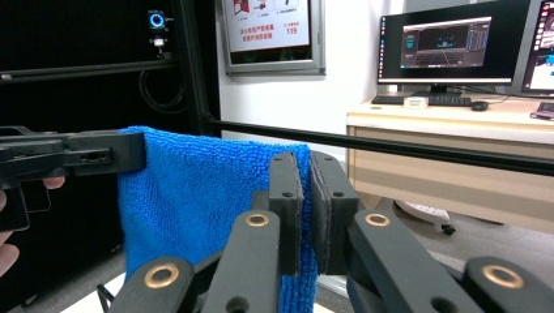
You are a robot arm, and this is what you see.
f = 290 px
| depth at the towel at (196, 196) | 0.5 feet |
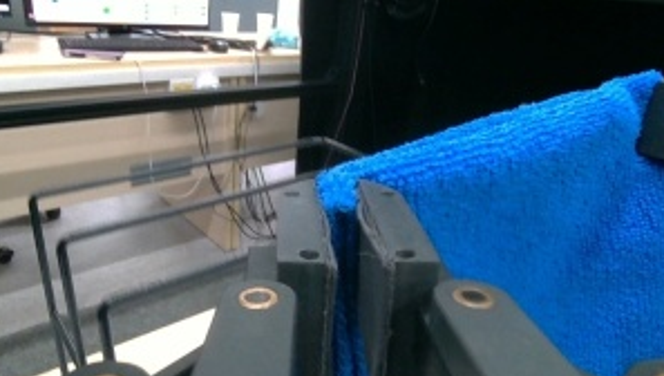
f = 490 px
| depth at the towel at (535, 229) | 0.5 feet |
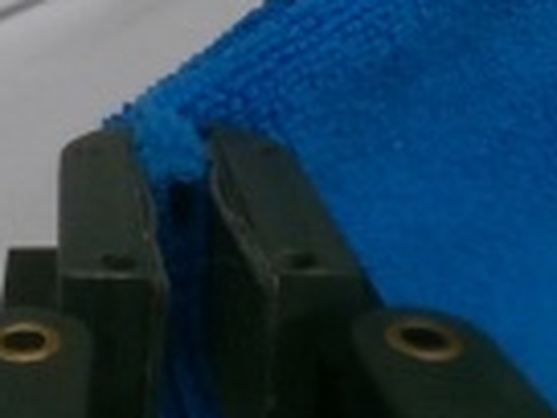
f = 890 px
| depth at the point at (305, 59) | 0.4 feet |
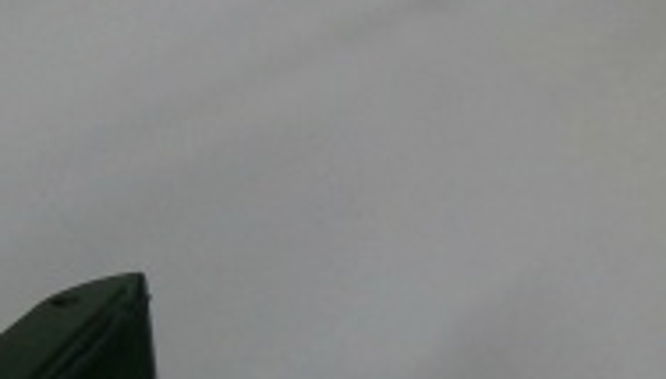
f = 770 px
| depth at the point at (412, 200) | 0.6 feet |
